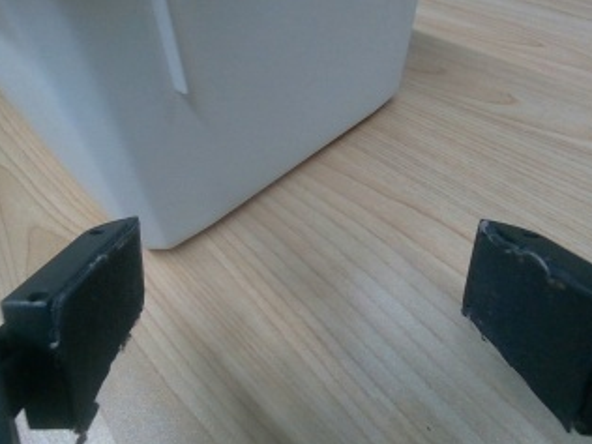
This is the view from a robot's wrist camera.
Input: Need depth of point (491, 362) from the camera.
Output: 13.1 centimeters
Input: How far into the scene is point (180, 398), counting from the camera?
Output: 12.4 centimeters
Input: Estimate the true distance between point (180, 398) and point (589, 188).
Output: 17.9 centimeters
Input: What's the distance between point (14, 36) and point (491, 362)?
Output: 16.2 centimeters
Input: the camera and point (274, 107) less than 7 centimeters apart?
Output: no
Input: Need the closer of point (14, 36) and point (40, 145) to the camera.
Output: point (14, 36)
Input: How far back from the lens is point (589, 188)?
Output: 17.8 centimeters
